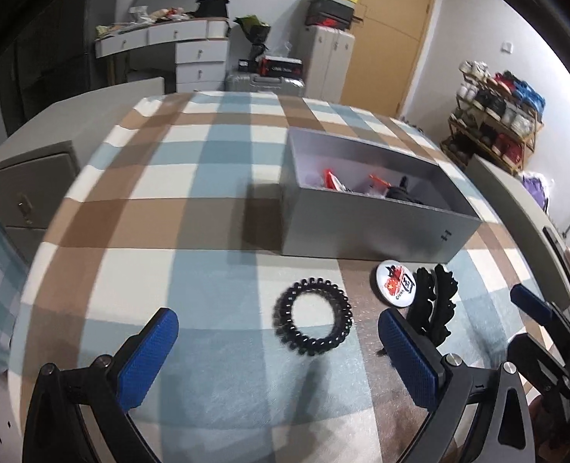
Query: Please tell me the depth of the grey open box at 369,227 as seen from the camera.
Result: Estimated at 16.1 cm.
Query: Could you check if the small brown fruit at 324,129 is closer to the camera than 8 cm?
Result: I can't find the small brown fruit in this picture.
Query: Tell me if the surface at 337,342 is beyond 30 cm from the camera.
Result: Nope.
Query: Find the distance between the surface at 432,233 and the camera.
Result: Approximately 16.9 cm.
